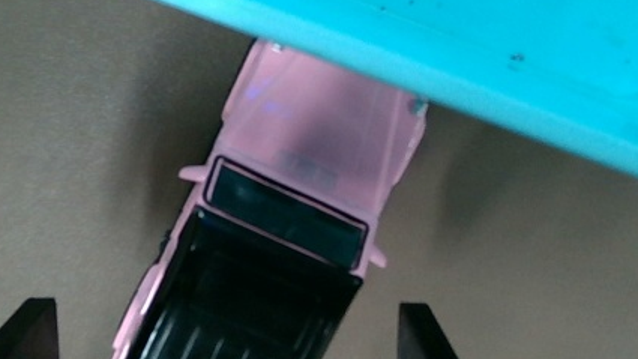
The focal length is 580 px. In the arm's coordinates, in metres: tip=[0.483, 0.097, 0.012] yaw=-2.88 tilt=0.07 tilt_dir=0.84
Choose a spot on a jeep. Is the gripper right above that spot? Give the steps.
Jeep: pixel (267, 296)
Where the gripper would land: (232, 312)
Gap right in the image ≈ 0.011 m
Gap up in the image ≈ 0.019 m
Image right, in the arm's axes = (cos(yaw), sin(yaw)) = (cos(-2.88), sin(-2.88)) = (-0.966, -0.259)
Image up, in the arm's axes = (-sin(yaw), cos(yaw)) = (0.259, -0.966)
Move = gap right × image right + gap up × image up = 0.011 × (-0.966, -0.259) + 0.019 × (0.259, -0.966) = (-0.006, -0.021) m
Goal = tip + move = (0.483, 0.097) + (-0.006, -0.021) = (0.477, 0.076) m
Length of the move = √((-0.006)² + (-0.021)²) = 0.022 m
Lined up (within 0.02 m)? 0.022 ≥ 0.02, so no
